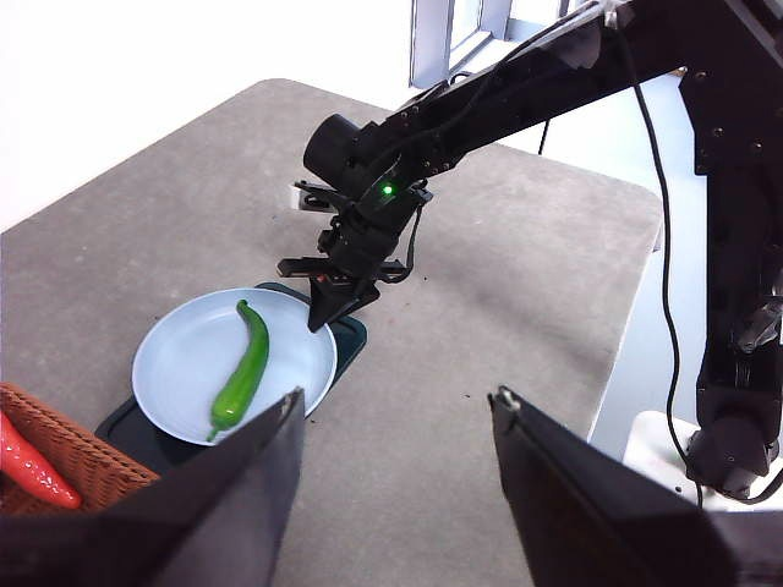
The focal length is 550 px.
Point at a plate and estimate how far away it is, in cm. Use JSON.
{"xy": [186, 360], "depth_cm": 60.6}
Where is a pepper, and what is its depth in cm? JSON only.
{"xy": [22, 464], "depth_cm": 46.9}
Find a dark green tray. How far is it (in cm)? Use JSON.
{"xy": [126, 428], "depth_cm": 54.8}
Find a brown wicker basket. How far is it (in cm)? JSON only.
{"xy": [99, 471], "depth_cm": 46.7}
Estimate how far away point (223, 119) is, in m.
0.980
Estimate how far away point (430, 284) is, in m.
0.719
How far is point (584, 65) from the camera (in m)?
0.374
